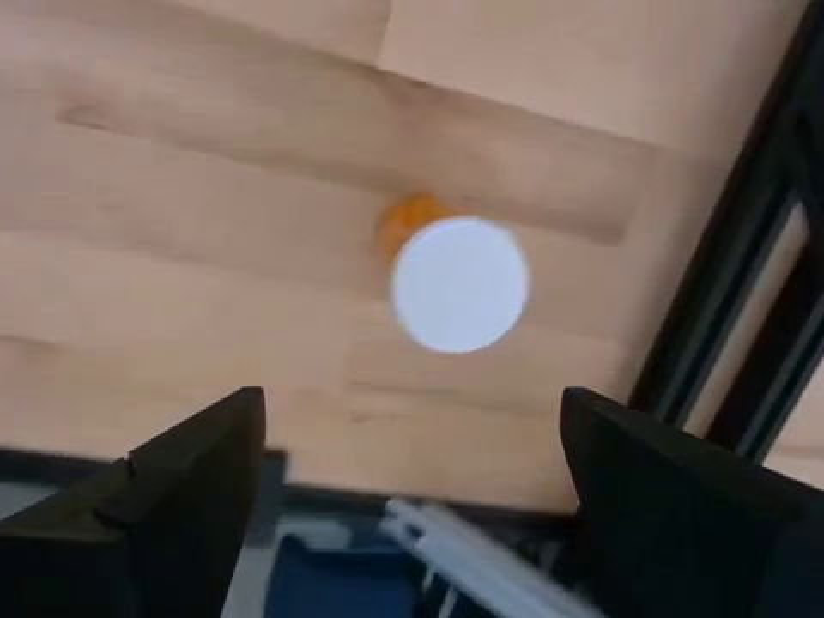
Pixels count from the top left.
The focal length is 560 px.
**Question:** Give your best guess for how wide the white cap at 460,285 is.
**Answer:** 4 cm.

**Question:** From this vantage point, how far off is the white cap at 460,285?
**Answer:** 18 cm.

